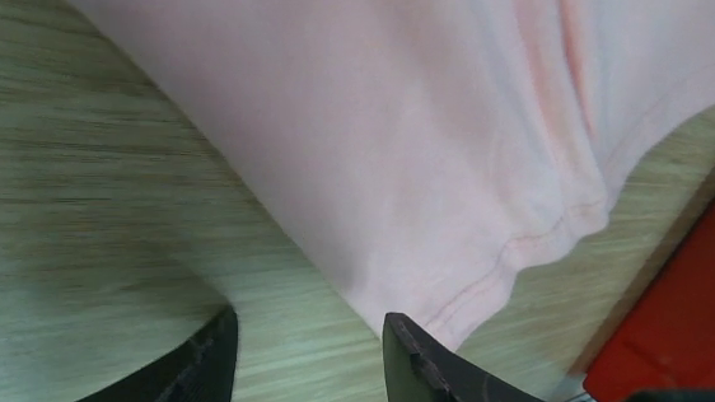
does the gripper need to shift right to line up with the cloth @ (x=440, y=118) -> Yes
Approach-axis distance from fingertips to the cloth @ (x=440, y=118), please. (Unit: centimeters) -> Still 4.6 centimeters.
